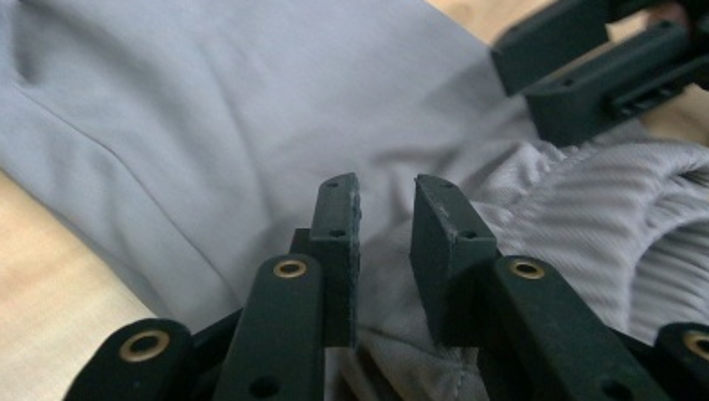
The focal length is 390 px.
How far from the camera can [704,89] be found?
0.358ft

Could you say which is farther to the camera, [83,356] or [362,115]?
[362,115]

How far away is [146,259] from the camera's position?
0.436 ft

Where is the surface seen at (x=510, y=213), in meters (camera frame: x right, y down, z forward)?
(0.042, 0.003, 0.105)

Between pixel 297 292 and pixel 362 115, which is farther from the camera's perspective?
pixel 362 115

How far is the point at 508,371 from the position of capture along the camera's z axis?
0.201 feet

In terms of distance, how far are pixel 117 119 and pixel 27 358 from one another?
9.0cm

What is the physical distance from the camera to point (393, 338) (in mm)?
93

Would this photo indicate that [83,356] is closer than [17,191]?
Yes

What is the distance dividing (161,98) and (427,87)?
121mm

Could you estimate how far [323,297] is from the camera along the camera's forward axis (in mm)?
64

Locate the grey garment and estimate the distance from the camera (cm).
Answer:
[193, 96], 16.9 cm

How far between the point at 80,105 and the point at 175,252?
0.257 feet

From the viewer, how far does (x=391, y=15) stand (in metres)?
0.21

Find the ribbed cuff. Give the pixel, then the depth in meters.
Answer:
(616, 223), 0.097 meters

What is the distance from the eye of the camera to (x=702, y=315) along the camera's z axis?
0.11 m

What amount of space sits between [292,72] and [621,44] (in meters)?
0.13

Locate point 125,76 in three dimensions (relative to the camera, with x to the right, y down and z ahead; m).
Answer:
(-0.099, -0.054, 0.166)

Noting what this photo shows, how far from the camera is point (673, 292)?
109mm
